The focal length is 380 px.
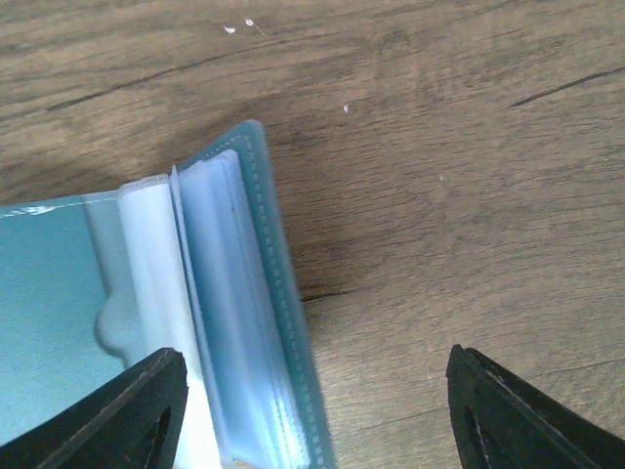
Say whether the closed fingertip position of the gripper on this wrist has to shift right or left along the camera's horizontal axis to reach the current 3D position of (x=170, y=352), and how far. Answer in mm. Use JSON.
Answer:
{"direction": "left", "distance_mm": 34}

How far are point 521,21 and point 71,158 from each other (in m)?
0.194

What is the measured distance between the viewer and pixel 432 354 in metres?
0.158

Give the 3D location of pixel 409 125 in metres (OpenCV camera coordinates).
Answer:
(0.041, -0.045, 0.156)

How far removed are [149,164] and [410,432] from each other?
0.510 ft

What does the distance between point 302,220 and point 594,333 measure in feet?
0.429

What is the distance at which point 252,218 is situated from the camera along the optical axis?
0.104 meters

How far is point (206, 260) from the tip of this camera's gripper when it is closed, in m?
0.045

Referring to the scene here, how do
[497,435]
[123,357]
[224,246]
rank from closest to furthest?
[497,435] < [224,246] < [123,357]

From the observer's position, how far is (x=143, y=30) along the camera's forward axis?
15.5cm

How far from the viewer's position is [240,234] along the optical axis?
105mm

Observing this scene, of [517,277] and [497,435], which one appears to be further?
[517,277]

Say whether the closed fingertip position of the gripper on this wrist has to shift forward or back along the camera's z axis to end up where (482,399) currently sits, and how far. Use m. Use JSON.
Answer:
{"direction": "back", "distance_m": 0.021}

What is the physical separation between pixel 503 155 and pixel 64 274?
17.6 cm

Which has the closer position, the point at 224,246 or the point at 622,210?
the point at 224,246

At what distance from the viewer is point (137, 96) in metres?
0.155

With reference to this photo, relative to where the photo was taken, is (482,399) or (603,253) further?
(603,253)

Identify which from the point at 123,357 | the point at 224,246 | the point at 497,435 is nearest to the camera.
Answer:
the point at 497,435

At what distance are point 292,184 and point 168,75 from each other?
6.8 centimetres

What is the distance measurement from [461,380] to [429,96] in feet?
0.376

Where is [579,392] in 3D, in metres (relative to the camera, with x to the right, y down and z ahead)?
(0.113, 0.066, 0.158)

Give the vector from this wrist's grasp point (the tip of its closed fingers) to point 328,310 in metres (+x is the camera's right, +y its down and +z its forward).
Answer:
(0.006, -0.003, 0.062)

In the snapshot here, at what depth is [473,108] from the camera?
0.155m

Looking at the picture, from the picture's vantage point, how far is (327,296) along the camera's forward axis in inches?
6.19

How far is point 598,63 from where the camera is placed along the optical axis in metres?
0.155

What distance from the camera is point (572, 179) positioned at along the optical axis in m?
0.156

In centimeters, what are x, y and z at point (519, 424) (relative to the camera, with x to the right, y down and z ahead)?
(3.4, 3.1, 6.2)
